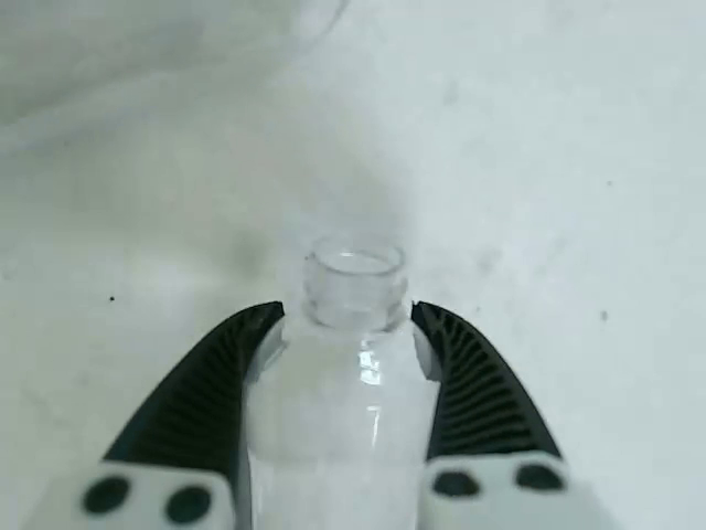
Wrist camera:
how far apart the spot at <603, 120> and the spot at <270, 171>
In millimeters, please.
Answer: Close to 85 millimeters.
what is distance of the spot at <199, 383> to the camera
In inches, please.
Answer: Depth: 3.9 inches.
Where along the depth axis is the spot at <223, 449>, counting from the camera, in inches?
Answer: Estimated at 3.4 inches.
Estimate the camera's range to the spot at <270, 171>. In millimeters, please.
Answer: Around 128 millimeters.
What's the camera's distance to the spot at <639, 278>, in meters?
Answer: 0.138 meters or so.
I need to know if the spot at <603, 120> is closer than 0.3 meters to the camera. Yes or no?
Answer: Yes
